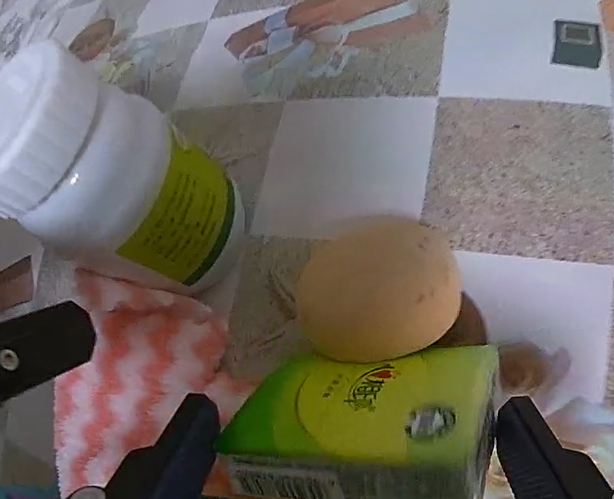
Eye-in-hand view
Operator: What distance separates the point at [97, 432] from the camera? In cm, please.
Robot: Approximately 14.7 centimeters.
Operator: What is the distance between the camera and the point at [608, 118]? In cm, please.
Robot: About 14.5 centimeters from the camera.
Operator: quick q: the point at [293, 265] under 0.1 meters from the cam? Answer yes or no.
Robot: no
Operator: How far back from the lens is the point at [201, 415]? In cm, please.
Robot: The point at [201, 415] sits about 10.6 centimeters away.
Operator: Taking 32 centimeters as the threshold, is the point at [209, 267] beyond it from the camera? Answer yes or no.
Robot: no
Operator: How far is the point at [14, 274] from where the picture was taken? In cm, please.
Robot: Looks like 25.0 centimeters.
